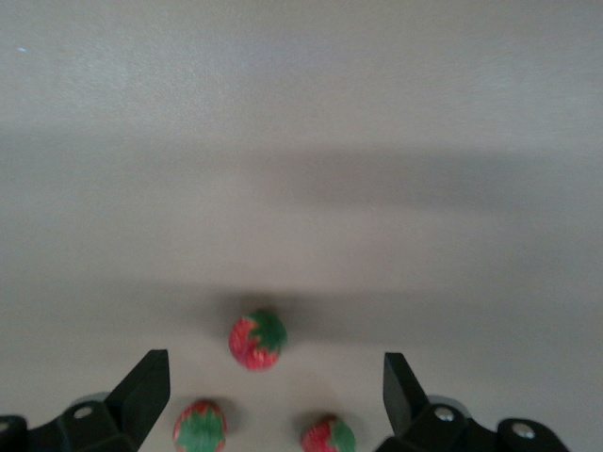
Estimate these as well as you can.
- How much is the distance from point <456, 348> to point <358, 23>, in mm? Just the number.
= 191
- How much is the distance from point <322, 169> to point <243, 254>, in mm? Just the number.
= 65
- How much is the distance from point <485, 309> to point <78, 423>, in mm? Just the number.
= 205
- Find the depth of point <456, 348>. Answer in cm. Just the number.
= 22.1
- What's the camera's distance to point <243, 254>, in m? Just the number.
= 0.204
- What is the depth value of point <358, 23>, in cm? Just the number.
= 17.1
